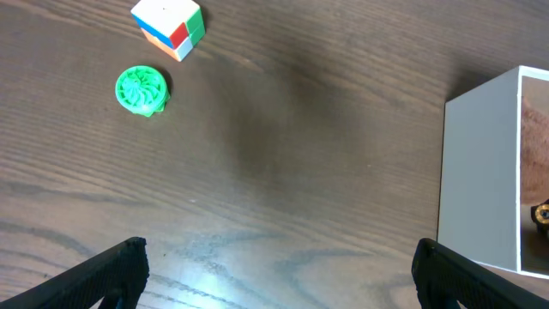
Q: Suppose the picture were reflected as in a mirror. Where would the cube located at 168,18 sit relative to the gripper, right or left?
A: Right.
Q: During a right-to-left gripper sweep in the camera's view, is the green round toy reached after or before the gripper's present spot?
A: After.
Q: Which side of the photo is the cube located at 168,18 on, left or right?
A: Left.
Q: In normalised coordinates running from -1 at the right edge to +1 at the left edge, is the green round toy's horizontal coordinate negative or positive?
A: Positive.
